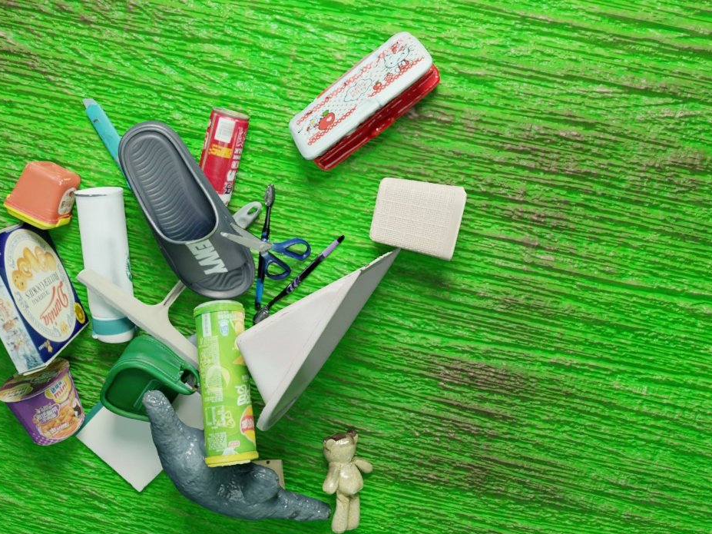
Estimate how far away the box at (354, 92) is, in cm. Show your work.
Opposite edges: (301, 153), (427, 50)
True size parallel to the image plane ~ 21.0 cm
Apparent size = sqrt((427 - 301)**2 + (153 - 50)**2) = 163 px
Focal length ~ 700 px
Depth = focal length * true size / apparent size = 700 * 21.0 / 163 = 90.2 cm
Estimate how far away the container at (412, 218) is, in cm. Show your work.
Opposite edges: (375, 204), (460, 225)
True size parallel to the image plane ~ 11.7 cm
Apparent size = sqrt((460 - 375)**2 + (225 - 204)**2) = 88 px
Depth = focal length * true size / apparent size = 700 * 11.7 / 88 = 93.1 cm
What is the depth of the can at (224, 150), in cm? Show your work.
Opposite edges: (244, 114), (223, 202)
True size parallel to the image plane ~ 12.4 cm
Apparent size = sqrt((244 - 223)**2 + (202 - 114)**2) = 90 px
Depth = focal length * true size / apparent size = 700 * 12.4 / 90 = 96.4 cm
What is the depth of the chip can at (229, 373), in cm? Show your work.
Opposite edges: (219, 300), (232, 464)
True size parallel to the image plane ~ 22.5 cm
Apparent size = sqrt((232 - 219)**2 + (464 - 300)**2) = 165 px
Depth = focal length * true size / apparent size = 700 * 22.5 / 165 = 95.5 cm
